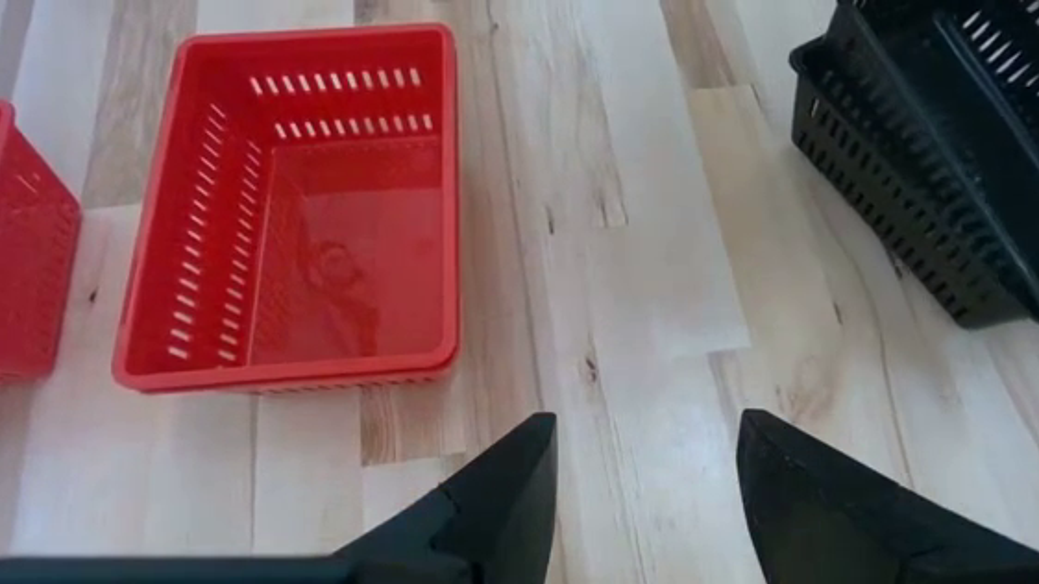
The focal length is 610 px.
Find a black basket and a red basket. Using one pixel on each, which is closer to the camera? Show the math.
Black basket: at (993, 145), depth ≈ 30.8 cm
Red basket: at (36, 206), depth ≈ 25.7 cm
Compare the depths: 25.7 < 30.8
Closer: red basket
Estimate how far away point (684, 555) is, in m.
0.240
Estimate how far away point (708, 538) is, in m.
0.242
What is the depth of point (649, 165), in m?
0.307
